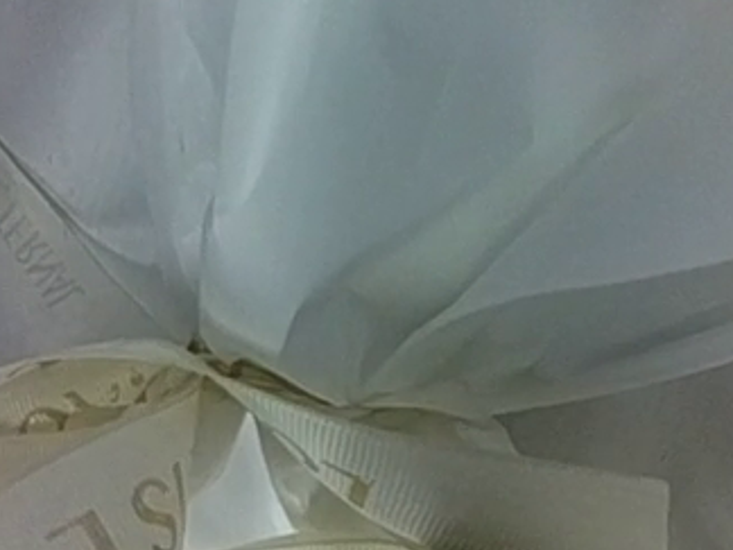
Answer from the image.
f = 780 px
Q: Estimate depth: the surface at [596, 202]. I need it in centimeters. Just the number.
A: 14.7
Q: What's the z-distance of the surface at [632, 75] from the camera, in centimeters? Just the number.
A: 14.7
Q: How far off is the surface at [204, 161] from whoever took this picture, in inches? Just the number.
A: 7.0
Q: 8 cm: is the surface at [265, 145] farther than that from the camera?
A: Yes
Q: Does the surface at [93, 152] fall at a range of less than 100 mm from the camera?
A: No
